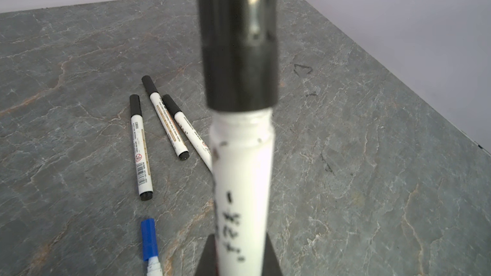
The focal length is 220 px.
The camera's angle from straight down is 36°.
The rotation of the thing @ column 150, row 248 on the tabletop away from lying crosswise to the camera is 69°.
